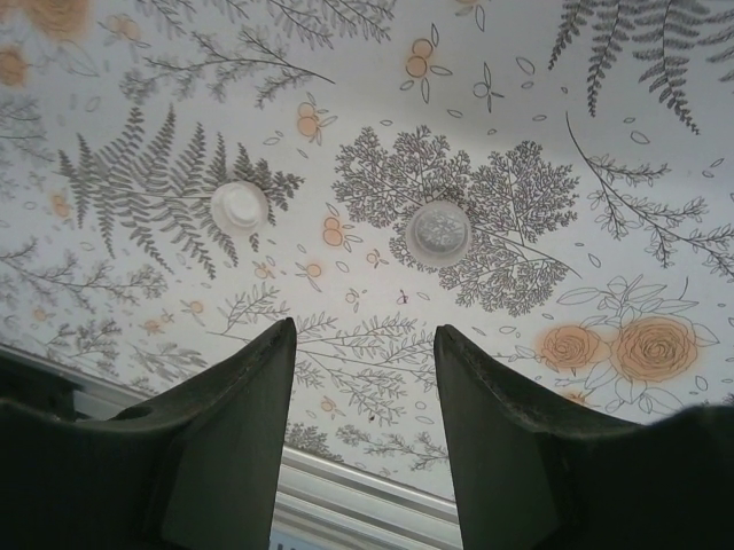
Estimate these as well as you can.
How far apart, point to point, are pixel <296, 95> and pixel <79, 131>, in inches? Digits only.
5.5
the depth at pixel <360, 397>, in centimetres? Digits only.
28.9
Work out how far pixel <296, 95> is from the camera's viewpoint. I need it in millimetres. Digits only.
226
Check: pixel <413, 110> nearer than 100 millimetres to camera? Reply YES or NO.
NO
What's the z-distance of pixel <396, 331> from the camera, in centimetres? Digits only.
26.4
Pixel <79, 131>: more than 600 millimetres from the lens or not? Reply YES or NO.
NO
